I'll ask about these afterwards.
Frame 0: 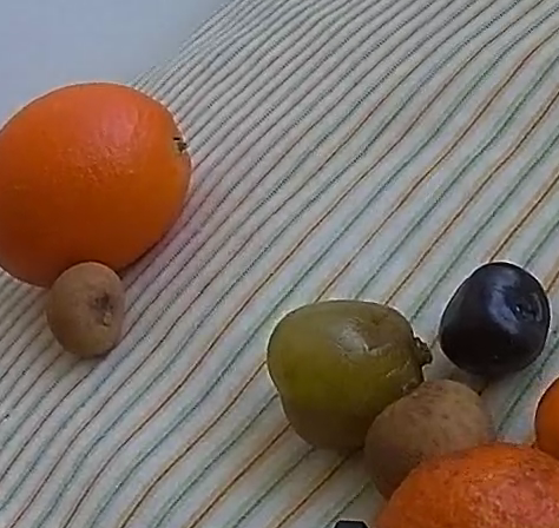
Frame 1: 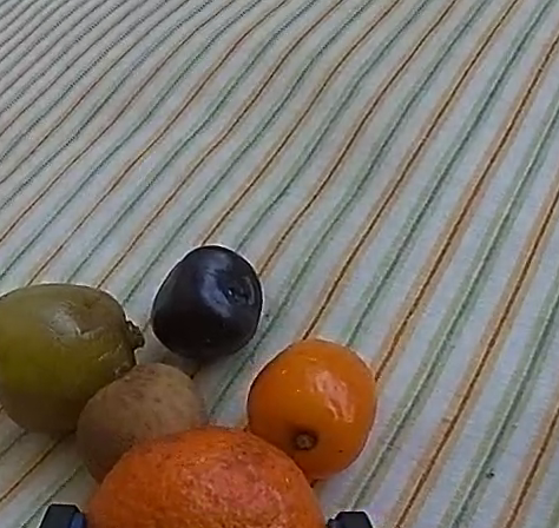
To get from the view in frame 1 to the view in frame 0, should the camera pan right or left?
left
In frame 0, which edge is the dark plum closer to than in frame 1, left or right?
right
